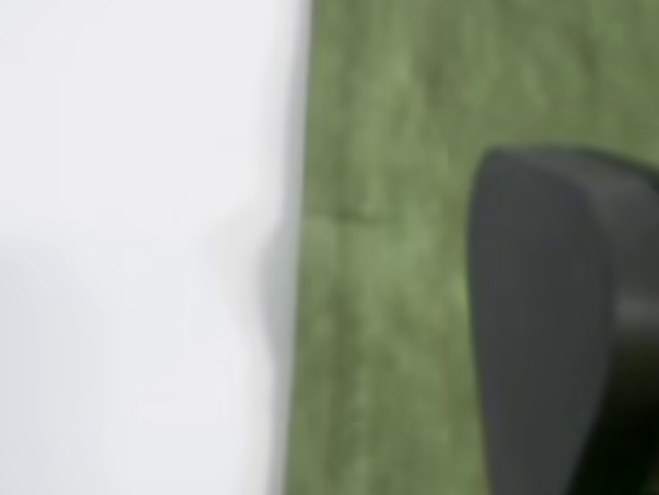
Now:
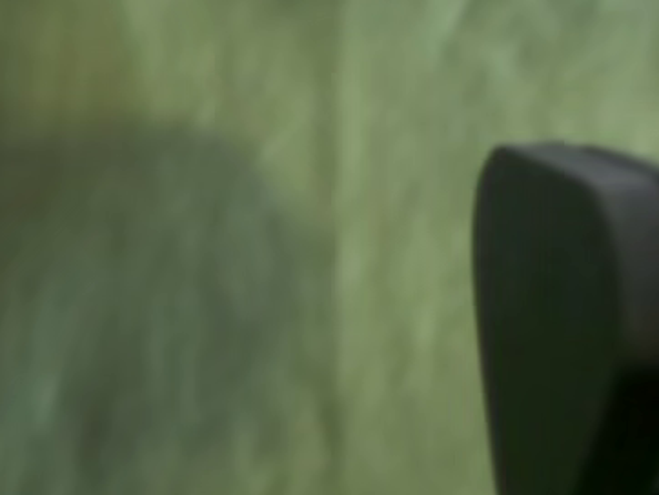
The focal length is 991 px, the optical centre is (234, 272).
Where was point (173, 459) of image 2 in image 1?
[482, 103]
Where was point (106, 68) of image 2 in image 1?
out of view
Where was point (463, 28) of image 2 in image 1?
out of view
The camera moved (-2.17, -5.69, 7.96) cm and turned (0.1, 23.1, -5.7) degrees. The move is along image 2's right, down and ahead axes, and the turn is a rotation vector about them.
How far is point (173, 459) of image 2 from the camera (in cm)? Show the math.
Match in image 1: (482, 103)
Lens distortion: small
With the camera's turn undone = (482, 103) rotated by (-0.1, -23.1, 5.7) degrees = (92, 113)
Shift in y = 113 - 459 = -346 px
Pixels from centre = 113 - 272 = -159 px
Depth = (focal length * move down - pixels from centre * move ahead) / shift = (991 * (-5.69) - (-159) * 7.96) / (-346) = (-5638.79 - (-1265.64)) / (-346) = -4373.15 / (-346) = 12.6 cm
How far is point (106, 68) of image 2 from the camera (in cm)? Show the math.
Match in image 1: out of view, so can't triangulate
Estimated depth ≈ 13.5 cm
